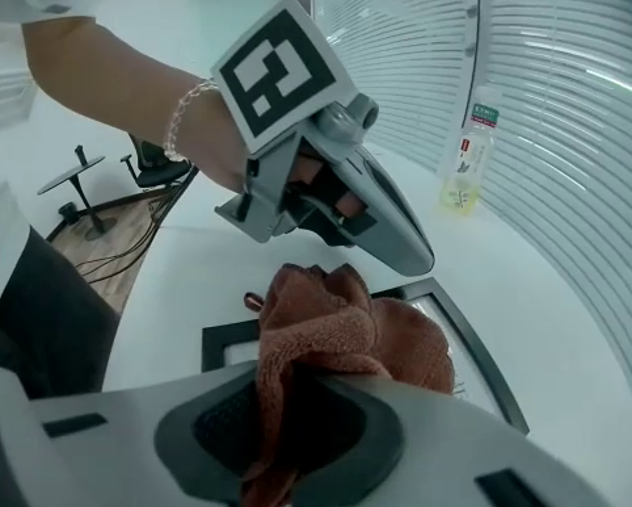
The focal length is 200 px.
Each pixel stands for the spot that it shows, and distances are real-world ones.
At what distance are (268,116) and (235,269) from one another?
0.14 m

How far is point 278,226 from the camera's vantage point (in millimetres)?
160

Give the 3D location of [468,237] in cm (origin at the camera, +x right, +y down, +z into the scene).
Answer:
(23.2, -2.7, 27.0)

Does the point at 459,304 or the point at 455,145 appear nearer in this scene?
the point at 459,304

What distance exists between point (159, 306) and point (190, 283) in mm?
37

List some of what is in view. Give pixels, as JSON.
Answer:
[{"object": "cloth", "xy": [353, 327]}, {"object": "bottle", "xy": [468, 156]}]

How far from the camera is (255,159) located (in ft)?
0.34

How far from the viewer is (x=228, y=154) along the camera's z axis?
119 millimetres

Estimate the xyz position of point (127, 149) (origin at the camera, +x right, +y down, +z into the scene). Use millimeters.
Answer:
(-2151, -1294, 1570)

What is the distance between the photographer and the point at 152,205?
1.88m

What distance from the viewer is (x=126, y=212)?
1810mm

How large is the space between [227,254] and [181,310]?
3.06 inches

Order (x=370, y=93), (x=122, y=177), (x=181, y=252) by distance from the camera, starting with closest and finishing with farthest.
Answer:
(x=181, y=252) < (x=370, y=93) < (x=122, y=177)

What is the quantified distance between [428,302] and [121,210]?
10.383ft

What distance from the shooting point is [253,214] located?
151mm

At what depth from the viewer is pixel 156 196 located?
2027 millimetres

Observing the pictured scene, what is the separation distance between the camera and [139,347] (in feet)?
0.36

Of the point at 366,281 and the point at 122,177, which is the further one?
the point at 122,177
